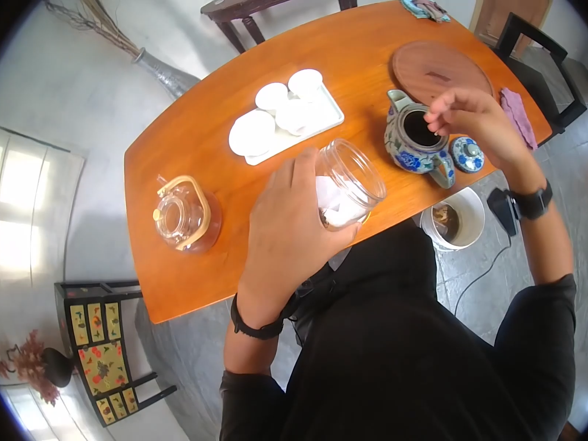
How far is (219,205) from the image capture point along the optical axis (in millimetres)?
432

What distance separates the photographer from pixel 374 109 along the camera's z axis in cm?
38.3

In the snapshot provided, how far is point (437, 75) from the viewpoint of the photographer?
33.3 centimetres

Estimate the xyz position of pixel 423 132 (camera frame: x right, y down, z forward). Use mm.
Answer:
(195, -136, 282)

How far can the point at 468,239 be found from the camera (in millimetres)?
821

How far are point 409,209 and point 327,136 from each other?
0.200m

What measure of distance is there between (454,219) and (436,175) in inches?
31.99

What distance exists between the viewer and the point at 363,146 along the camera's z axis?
0.387m

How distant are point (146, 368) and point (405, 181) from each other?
2.312m

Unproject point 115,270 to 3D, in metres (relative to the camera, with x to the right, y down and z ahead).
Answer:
(-1.213, 0.327, 1.138)

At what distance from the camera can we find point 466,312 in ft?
2.756

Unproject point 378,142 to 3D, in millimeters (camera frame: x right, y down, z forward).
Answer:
(152, -143, 373)

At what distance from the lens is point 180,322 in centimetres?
132.2

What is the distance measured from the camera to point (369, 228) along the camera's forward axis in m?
0.362

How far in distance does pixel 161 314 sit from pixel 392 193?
606 mm

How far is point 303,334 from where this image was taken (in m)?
0.559
